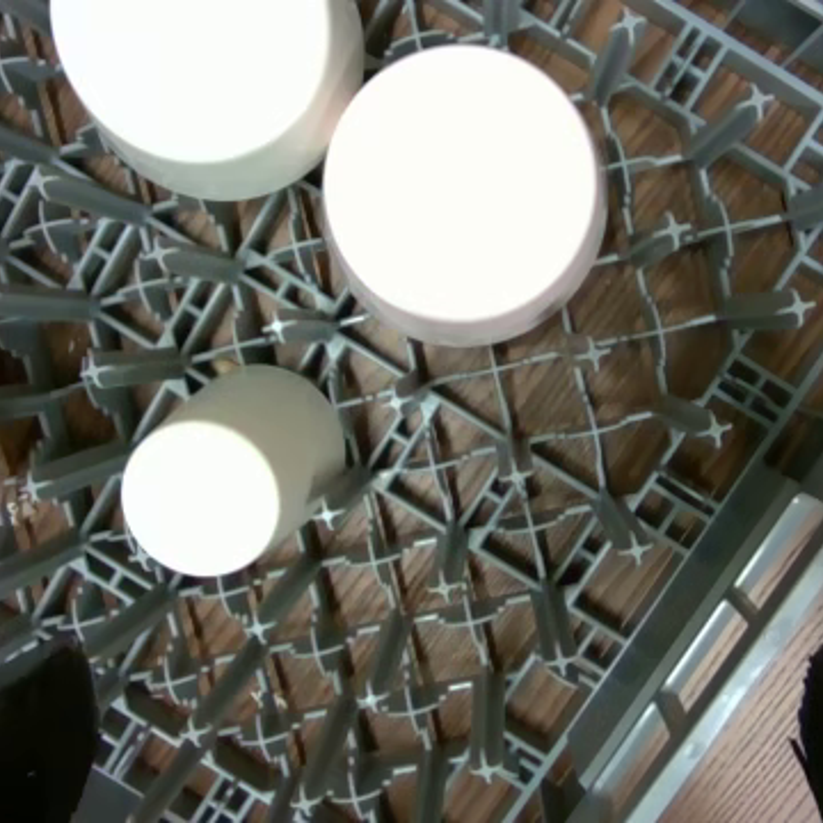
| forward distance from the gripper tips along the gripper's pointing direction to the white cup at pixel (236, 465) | 0.15 m |
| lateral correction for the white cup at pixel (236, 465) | Left |
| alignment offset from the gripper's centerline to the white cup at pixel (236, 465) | Left 0.07 m; down 0.05 m |
